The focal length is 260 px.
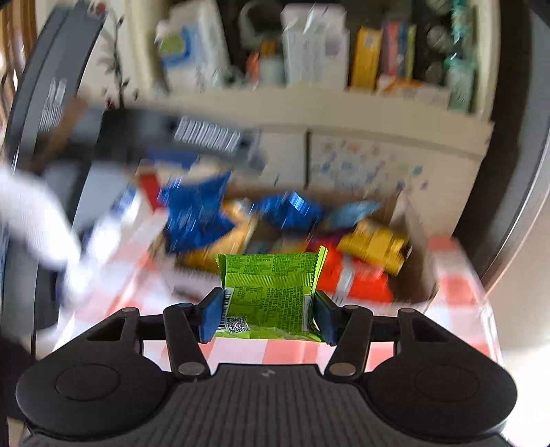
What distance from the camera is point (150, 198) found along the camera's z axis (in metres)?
0.70

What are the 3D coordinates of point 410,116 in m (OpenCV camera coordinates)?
(0.183, -0.152, 0.266)

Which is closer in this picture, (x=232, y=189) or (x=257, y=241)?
(x=257, y=241)

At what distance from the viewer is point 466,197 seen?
1.018ft

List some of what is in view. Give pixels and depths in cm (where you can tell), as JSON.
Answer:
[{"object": "box", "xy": [413, 282], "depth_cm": 25.0}, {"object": "green snack packet", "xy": [272, 292], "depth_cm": 13.9}, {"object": "white glove", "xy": [38, 220]}, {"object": "red-checked cloth", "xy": [285, 351], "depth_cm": 24.4}]

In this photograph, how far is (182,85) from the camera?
12.87 inches

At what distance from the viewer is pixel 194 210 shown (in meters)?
0.24

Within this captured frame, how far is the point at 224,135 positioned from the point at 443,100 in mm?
338

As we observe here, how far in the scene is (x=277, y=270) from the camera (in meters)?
0.14

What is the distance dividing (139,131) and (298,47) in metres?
0.25

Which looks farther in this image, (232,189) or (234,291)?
(232,189)

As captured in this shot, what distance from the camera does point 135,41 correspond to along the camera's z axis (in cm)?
27.0

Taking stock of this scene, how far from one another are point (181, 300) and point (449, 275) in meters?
0.36

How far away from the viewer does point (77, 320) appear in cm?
27.4

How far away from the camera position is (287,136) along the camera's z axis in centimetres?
32.8

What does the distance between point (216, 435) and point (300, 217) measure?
0.938 feet

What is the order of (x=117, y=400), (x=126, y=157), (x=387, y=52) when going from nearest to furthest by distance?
1. (x=117, y=400)
2. (x=126, y=157)
3. (x=387, y=52)

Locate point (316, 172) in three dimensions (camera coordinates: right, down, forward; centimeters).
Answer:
(6.9, -8.9, 35.5)
